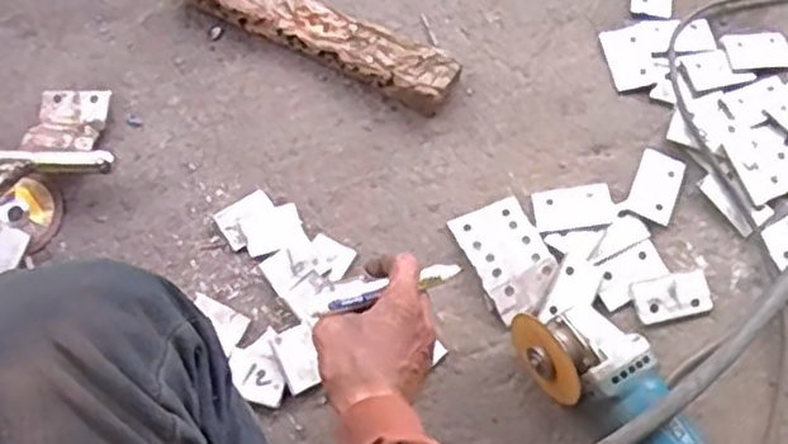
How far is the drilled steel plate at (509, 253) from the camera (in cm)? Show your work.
Edges: (476, 209), (535, 309)
Physical span ≈ 10.4 cm
Apparent span = sqrt((535 - 476)^2 + (309 - 209)^2) = 116 px
Focal length ≈ 830 px
Depth = focal length * physical span / apparent span = 830 * 10.4 / 116 = 74.4 cm
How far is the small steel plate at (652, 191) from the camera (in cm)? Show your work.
Edges: (668, 155), (643, 217)
Physical span ≈ 6.3 cm
Apparent span = sqrt((668 - 643)^2 + (217 - 155)^2) = 67 px
Depth = focal length * physical span / apparent span = 830 * 6.3 / 67 = 78.0 cm
